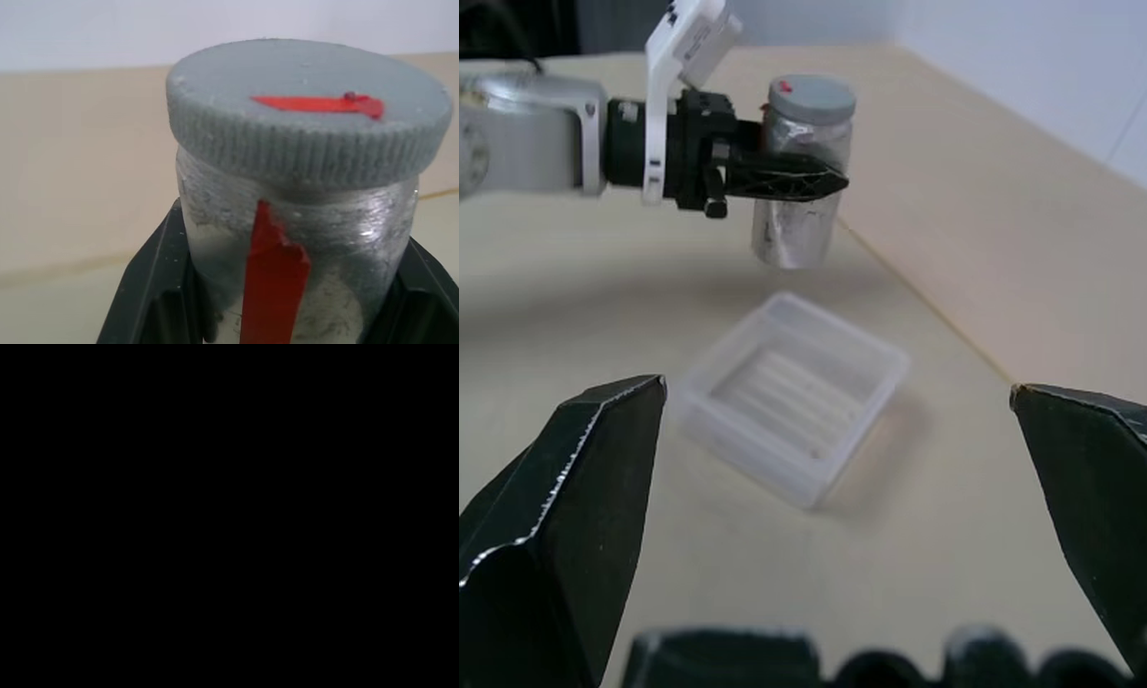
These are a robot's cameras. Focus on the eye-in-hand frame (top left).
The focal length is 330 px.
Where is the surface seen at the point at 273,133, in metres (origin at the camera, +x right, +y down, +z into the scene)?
(0.007, -0.006, 0.051)

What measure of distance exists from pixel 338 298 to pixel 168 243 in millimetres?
34

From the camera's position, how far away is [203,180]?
0.056 meters

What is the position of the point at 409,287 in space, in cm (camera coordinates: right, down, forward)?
(3.4, 2.2, 5.9)

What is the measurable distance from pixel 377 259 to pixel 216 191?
0.031 meters

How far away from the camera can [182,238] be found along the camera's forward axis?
0.224ft

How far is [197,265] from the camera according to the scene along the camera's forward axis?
6.3 cm

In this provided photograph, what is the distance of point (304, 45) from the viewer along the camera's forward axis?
0.073m

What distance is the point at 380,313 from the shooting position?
0.064 metres

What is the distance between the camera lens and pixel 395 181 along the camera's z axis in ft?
0.168

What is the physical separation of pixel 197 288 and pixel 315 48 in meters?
0.057

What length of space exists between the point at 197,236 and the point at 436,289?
4.6 cm

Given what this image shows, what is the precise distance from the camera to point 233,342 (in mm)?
65

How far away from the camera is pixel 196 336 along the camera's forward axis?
0.211 feet

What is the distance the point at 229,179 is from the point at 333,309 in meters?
0.030

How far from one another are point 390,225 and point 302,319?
2.3 centimetres

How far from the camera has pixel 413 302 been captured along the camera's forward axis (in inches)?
2.33

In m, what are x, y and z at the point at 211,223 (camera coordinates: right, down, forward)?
(-0.003, 0.009, 0.057)
